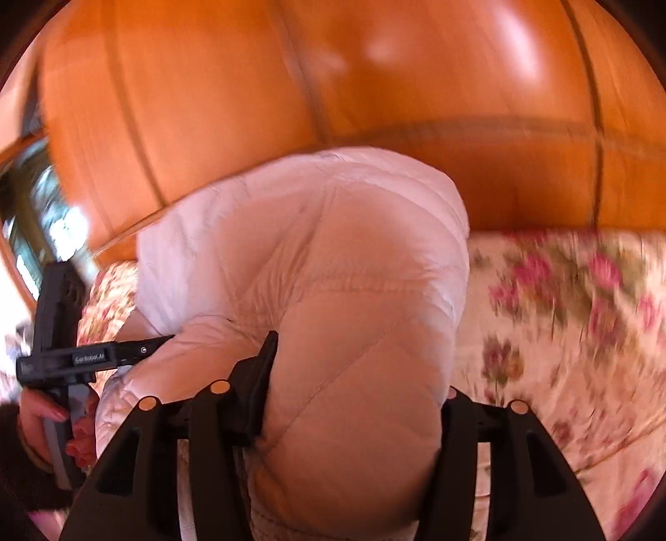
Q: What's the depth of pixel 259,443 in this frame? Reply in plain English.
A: 6.7 centimeters.
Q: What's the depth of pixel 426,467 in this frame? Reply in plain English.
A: 5.0 centimeters.
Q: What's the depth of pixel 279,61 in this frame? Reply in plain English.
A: 24.3 centimeters.
